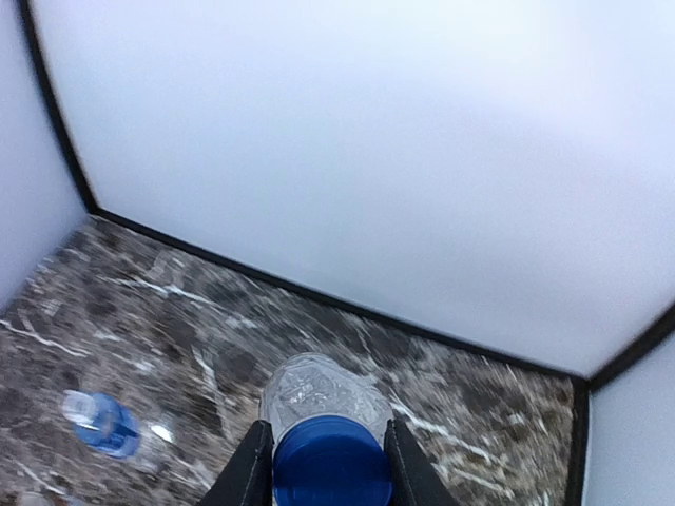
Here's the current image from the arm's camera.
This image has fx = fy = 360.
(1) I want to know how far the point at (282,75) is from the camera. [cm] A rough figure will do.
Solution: 40 centimetres.
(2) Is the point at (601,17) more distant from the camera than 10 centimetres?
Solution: Yes.
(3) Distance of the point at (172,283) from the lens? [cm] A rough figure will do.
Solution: 63 centimetres.
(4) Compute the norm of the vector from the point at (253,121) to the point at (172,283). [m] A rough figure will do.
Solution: 0.35 metres.
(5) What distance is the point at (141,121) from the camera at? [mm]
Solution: 538 millimetres.
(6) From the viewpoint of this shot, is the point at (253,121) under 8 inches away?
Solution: No.
